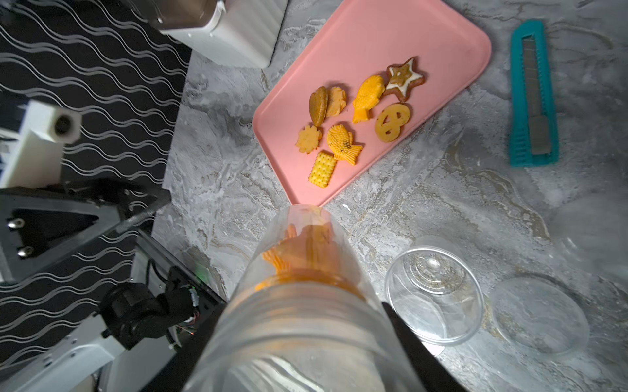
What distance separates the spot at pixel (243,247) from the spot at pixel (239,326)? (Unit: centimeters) About 37.5 cm.
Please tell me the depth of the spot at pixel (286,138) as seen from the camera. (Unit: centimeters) About 38.2 cm.
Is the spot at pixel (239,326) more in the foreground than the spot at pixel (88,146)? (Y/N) Y.
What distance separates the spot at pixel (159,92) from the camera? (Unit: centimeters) About 59.7 cm.
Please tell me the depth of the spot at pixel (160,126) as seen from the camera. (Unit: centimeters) About 61.9 cm.
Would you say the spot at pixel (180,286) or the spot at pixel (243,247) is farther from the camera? The spot at pixel (180,286).
